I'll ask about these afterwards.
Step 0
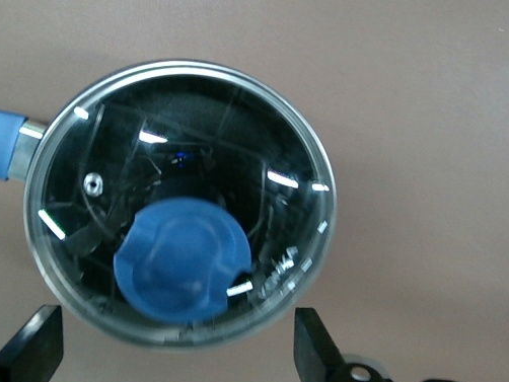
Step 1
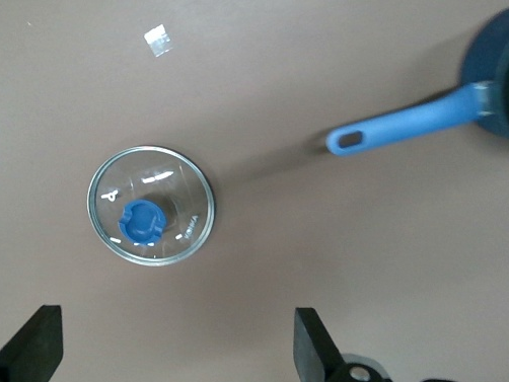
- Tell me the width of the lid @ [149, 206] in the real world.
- ~17.2 cm.
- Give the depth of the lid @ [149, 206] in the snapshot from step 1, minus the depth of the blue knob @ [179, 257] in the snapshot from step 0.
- 31.2 cm.
